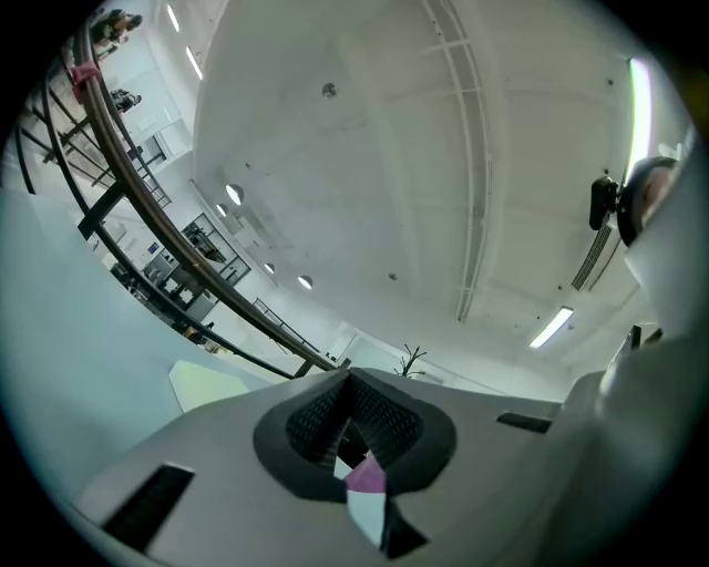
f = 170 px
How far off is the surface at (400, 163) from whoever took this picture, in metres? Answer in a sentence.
Along the camera's viewing axis, the surface at (400, 163) is 2.046 m out.
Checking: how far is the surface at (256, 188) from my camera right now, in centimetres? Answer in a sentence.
The distance between the lens and the surface at (256, 188) is 384.0 cm.
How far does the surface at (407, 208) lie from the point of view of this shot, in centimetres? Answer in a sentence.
The surface at (407, 208) is at a depth of 256.5 cm.
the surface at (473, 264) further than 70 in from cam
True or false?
True
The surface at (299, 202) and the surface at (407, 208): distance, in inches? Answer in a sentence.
The direct distance between the surface at (299, 202) and the surface at (407, 208) works out to 100.0 in.
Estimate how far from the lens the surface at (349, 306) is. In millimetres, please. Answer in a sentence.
The z-distance from the camera to the surface at (349, 306) is 5467 mm.
